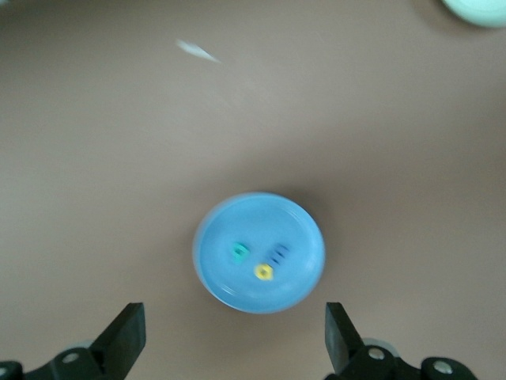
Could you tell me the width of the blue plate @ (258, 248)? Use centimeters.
20.1
